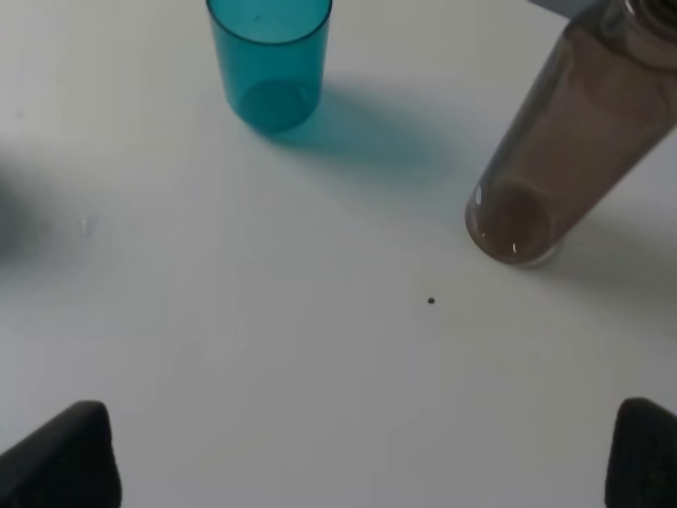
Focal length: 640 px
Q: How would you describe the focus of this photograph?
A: Slightly soft
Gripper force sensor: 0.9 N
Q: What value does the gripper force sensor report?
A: 0.9 N
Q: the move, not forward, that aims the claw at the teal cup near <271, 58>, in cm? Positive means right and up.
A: (-3.4, 3.5)
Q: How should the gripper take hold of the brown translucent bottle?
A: It should grasp the bottle firmly around its body while keeping it upright.
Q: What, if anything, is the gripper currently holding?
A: The gripper is not holding anything.
